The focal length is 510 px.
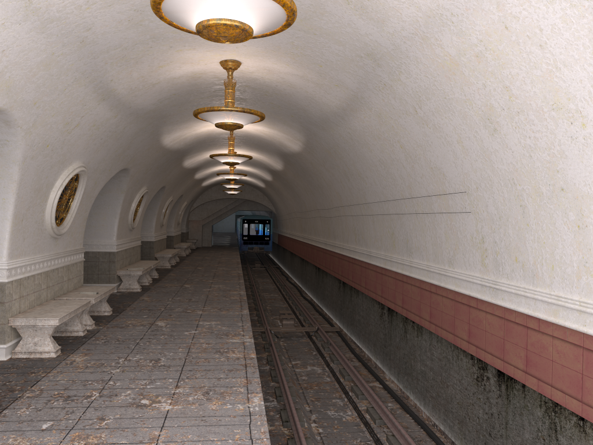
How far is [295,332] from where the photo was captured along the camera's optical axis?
13504mm

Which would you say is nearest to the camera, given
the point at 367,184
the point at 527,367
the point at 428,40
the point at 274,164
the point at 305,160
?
the point at 428,40

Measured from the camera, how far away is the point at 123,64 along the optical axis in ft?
20.4

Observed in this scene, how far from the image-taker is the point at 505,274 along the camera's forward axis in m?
5.24

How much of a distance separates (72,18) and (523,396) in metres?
5.59

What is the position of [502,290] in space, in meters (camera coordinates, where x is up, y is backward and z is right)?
(-0.70, -5.27, 2.12)

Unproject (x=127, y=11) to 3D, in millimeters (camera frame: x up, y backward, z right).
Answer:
(2045, -4990, -1640)

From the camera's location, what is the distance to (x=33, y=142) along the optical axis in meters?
6.14

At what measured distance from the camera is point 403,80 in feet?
18.2

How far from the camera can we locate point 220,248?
31676 mm

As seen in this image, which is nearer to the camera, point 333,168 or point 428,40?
point 428,40

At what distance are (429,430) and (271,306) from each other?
11.1 meters

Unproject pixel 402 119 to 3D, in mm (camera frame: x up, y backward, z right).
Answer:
(1275, -6372, 1311)

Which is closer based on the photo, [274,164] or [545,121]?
[545,121]

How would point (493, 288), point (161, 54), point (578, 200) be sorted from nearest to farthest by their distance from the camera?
1. point (578, 200)
2. point (493, 288)
3. point (161, 54)

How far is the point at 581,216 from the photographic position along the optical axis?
400cm

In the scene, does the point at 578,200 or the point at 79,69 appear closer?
the point at 578,200

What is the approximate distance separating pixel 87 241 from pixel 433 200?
8.78 meters

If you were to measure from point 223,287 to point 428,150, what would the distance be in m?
8.50

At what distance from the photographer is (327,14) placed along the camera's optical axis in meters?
5.09

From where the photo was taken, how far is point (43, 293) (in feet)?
25.2

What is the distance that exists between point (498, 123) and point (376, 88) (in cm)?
196

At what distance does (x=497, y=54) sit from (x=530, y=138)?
0.77 m
